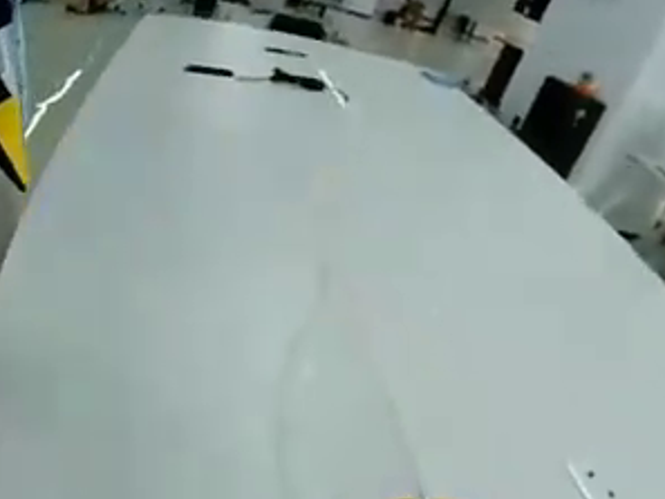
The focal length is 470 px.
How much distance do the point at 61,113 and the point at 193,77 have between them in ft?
7.289

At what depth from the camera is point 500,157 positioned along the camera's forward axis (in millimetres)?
1151

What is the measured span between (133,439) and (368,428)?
20.9 centimetres

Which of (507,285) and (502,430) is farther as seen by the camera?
(507,285)

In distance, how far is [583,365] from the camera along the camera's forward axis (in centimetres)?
57.4

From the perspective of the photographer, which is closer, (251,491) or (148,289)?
(251,491)

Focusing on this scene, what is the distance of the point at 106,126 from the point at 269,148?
0.283m

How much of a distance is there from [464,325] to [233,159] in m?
0.425

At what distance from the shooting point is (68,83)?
2.925 metres

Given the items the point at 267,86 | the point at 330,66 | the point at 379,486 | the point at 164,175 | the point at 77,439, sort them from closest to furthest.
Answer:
the point at 77,439
the point at 379,486
the point at 164,175
the point at 267,86
the point at 330,66

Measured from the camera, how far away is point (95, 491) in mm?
293

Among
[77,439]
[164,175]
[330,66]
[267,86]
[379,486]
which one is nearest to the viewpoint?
[77,439]

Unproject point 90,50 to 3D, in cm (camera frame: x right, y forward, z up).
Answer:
(-216.1, 353.8, 172.0)

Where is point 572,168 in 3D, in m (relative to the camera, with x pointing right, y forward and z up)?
(1.528, 2.794, 0.545)

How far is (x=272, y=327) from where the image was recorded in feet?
1.577

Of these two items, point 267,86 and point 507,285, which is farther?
point 267,86

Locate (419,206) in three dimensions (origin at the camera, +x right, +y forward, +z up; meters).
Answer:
(0.144, 0.784, 0.071)

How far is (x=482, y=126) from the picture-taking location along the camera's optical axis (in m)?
1.341

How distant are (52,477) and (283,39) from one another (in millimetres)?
1439

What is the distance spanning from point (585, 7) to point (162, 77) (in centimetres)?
322.9

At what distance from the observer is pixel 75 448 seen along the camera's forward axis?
0.314 meters

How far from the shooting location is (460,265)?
682 millimetres

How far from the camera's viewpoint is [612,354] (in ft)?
2.018
